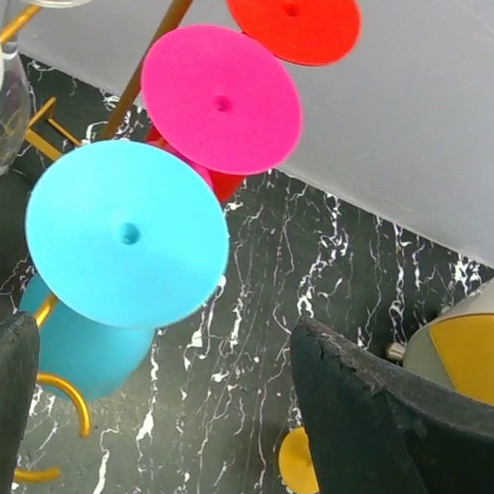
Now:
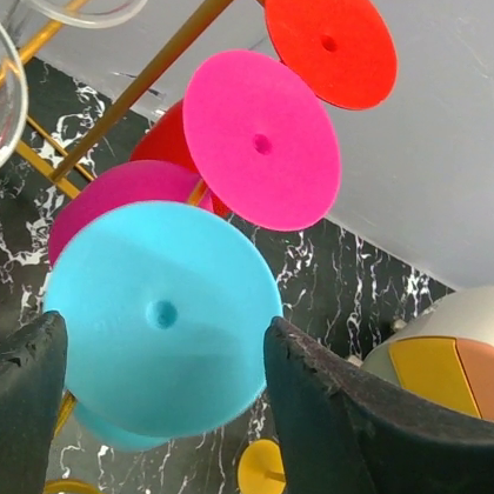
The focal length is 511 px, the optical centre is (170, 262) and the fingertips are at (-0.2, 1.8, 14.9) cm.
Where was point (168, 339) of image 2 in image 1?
[135, 253]
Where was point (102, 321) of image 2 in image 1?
[73, 237]
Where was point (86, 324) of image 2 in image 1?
[58, 246]
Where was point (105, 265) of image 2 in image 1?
[72, 193]
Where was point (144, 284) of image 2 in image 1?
[108, 208]
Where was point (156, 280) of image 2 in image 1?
[119, 206]
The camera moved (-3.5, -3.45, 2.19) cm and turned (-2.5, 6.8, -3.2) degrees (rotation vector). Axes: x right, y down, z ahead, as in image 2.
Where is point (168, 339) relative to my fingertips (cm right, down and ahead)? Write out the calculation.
Match in image 1: (135, 253)
Lens distortion: small
Without the rotation = (135, 253) rotated by (2.5, -6.8, 3.2) degrees = (74, 227)
Disparity in y = 227 - 339 = -112 px
Pixels from centre = 227 - 262 = -35 px
Depth = (focal length * move down - pixels from centre * move ahead) / disparity = (511 * (-3.45) - (-35) * 2.19) / (-112) = (-1762.95 - (-76.65)) / (-112) = -1686.3 / (-112) = 15.1 cm
Right of the camera = (x - centre x) * depth / focal length = (168 - 170) * 15.1 / 511 = -0.1 cm
Down from the camera = (y - centre y) * depth / focal length = (339 - 262) * 15.1 / 511 = 2.3 cm
From the fingertips = (right, down, depth) - fingertips = (-0.1, 2.3, 15.1) - (-0.2, 1.8, 14.9) = (0.1, 0.5, 0.2) cm
Between the fingers? yes
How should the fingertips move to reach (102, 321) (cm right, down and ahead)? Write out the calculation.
Match in image 1: (73, 237)
Lens distortion: small
Without the rotation = (73, 237) rotated by (2.5, -6.8, 3.2) degrees = (10, 206)
Disparity in y = 206 - 321 = -115 px
Pixels from centre = 206 - 262 = -56 px
Depth = (focal length * move down - pixels from centre * move ahead) / disparity = (511 * (-3.45) - (-56) * 2.19) / (-115) = (-1762.95 - (-122.64)) / (-115) = -1640.31 / (-115) = 14.3 cm
Right of the camera = (x - centre x) * depth / focal length = (102 - 170) * 14.3 / 511 = -1.9 cm
Down from the camera = (y - centre y) * depth / focal length = (321 - 262) * 14.3 / 511 = 1.7 cm
From the fingertips = (right, down, depth) - fingertips = (-1.9, 1.7, 14.3) - (-0.2, 1.8, 14.9) = (-1.7, -0.1, -0.6) cm
Between the fingers? yes
